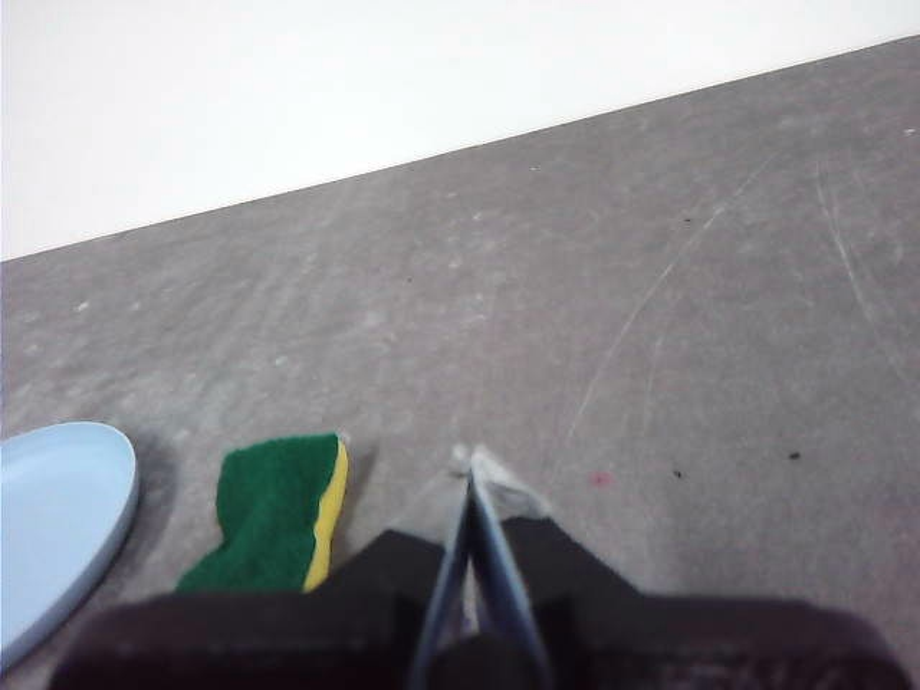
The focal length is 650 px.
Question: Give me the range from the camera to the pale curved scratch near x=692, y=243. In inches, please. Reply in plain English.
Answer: I'd estimate 18.8 inches.

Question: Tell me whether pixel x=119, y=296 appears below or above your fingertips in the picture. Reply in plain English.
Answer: In the picture, pixel x=119, y=296 is above the fingertips.

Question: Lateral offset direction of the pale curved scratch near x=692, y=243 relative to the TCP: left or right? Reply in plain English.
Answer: Right, as far as I can tell.

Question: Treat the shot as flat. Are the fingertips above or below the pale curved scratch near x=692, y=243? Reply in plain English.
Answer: The fingertips appear below the pale curved scratch near x=692, y=243 in the shot.

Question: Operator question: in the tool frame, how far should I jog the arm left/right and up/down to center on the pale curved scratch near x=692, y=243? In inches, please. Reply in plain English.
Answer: The gripper should go 6.4 inches to the right and 1.3 inches down.

